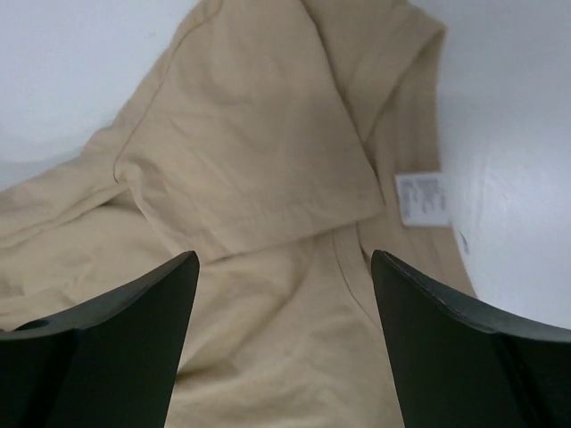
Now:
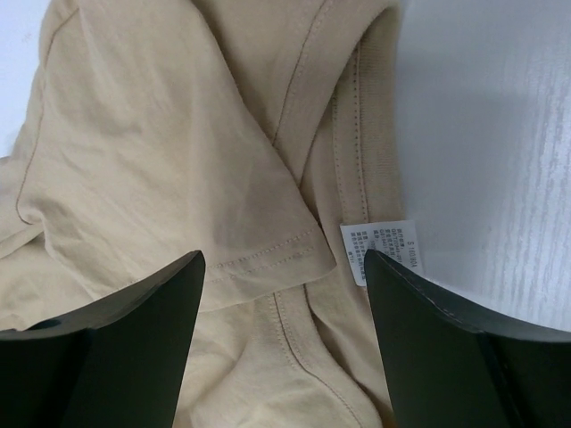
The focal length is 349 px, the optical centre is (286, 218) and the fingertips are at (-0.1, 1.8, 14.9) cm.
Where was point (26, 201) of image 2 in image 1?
[125, 158]
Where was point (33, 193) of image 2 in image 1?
[133, 152]
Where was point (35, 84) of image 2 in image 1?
[155, 68]
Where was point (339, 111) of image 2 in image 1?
[401, 94]
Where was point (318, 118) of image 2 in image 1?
[385, 98]
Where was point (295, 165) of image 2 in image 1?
[363, 132]
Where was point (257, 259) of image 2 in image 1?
[329, 198]
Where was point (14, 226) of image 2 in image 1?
[102, 184]
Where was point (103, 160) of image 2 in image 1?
[209, 125]
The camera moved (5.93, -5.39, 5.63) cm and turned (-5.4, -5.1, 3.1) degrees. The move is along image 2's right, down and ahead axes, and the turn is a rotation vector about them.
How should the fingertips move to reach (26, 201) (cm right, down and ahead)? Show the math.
Same point in image 1: (125, 158)
Lens distortion: small
With the camera's turn undone = (125, 158) rotated by (5.4, 5.1, -3.1) degrees = (155, 134)
Disparity in x = 155 - 26 = 129 px
Pixels from centre = 155 - 286 = -131 px
Depth = (focal length * move right - pixels from centre * move ahead) / disparity = (349 * 5.93 - (-131) * 5.63) / 129 = (2069.57 - (-737.53)) / 129 = 2807.1 / 129 = 21.8 cm
Right of the camera ~ -16.5 cm
Down from the camera ~ -1.1 cm
Offset = (right, down, depth) - fingertips = (-16.5, -1.1, 21.8) - (-0.1, 1.8, 14.9) = (-16.4, -2.9, 6.9) cm
If I closed now, would that point be between the fingertips? no
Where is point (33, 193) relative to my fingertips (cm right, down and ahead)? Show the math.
Same point in image 1: (133, 152)
Lens distortion: small
With the camera's turn undone = (133, 152) rotated by (5.4, 5.1, -3.1) degrees = (162, 128)
Disparity in x = 162 - 33 = 129 px
Pixels from centre = 162 - 286 = -124 px
Depth = (focal length * move right - pixels from centre * move ahead) / disparity = (349 * 5.93 - (-124) * 5.63) / 129 = (2069.57 - (-698.12)) / 129 = 2767.69 / 129 = 21.5 cm
Right of the camera ~ -15.8 cm
Down from the camera ~ -1.6 cm
Offset = (right, down, depth) - fingertips = (-15.8, -1.6, 21.5) - (-0.1, 1.8, 14.9) = (-15.7, -3.4, 6.6) cm
If I closed now, would that point be between the fingertips? no
